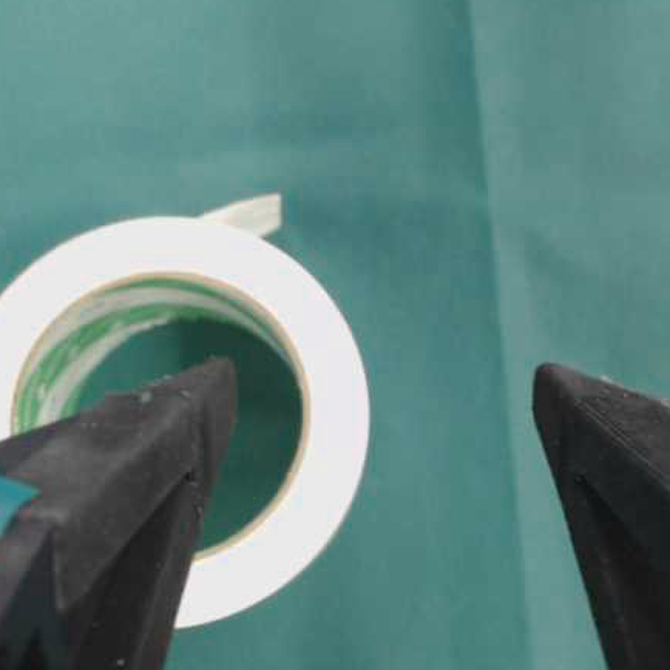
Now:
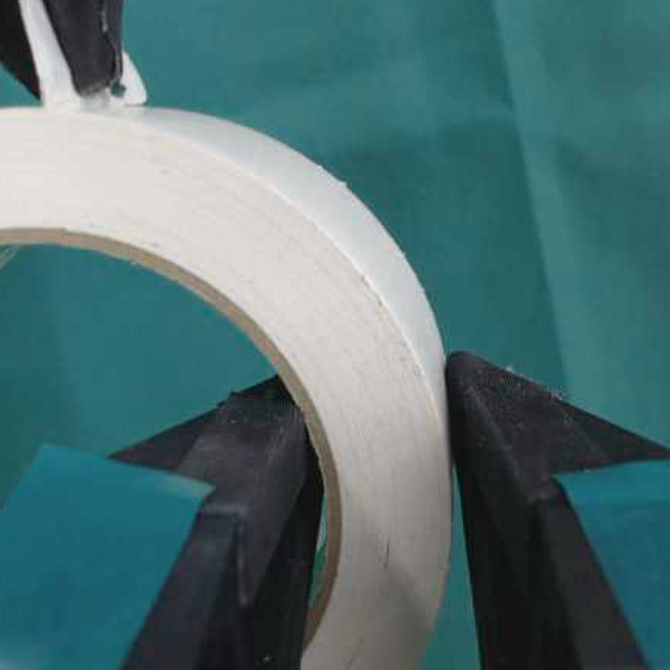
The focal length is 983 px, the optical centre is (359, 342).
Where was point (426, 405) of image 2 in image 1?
moved
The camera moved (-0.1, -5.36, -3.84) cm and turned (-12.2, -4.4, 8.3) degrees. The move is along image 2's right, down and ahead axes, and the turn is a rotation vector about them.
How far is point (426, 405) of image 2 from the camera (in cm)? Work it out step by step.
In image 1: it moved, so can't triangulate
Depth ≈ 12.3 cm
